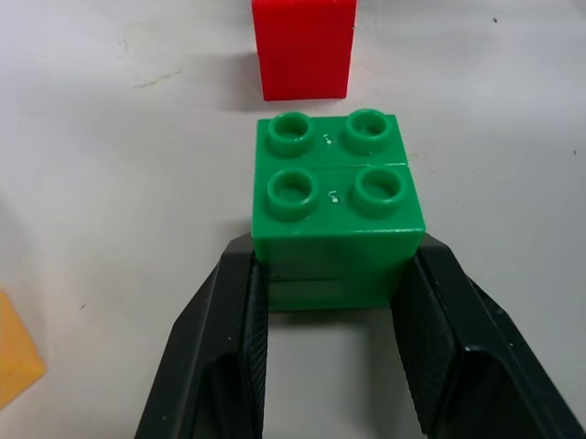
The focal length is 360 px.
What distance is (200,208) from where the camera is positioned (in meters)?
0.11

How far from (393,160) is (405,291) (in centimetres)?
3.0

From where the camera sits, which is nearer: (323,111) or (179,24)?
(323,111)

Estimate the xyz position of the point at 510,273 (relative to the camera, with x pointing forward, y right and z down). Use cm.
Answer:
(9.3, 5.7, 1.4)

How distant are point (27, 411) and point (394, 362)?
0.09 meters

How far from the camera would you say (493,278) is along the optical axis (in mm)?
92

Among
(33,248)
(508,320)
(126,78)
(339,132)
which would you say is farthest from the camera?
(126,78)

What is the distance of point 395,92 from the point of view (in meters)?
0.14

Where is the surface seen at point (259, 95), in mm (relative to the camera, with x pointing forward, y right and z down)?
(136, -13, -47)

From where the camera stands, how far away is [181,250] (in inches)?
4.10

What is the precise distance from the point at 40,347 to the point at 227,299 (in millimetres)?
63

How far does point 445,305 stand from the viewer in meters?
0.07

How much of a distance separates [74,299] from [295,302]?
6.2 cm

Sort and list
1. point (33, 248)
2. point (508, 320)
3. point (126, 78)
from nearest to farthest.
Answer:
point (508, 320), point (33, 248), point (126, 78)

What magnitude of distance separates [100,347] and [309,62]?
0.341ft

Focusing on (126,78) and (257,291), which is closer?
(257,291)

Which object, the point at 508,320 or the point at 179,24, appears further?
the point at 179,24

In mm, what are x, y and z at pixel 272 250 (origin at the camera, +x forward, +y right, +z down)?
(73, -4, 6)

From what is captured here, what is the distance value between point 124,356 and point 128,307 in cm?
1.3

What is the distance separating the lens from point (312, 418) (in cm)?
8.1

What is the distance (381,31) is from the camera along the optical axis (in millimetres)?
151

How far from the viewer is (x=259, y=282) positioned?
0.08 metres

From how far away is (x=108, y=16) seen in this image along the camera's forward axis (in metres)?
0.16
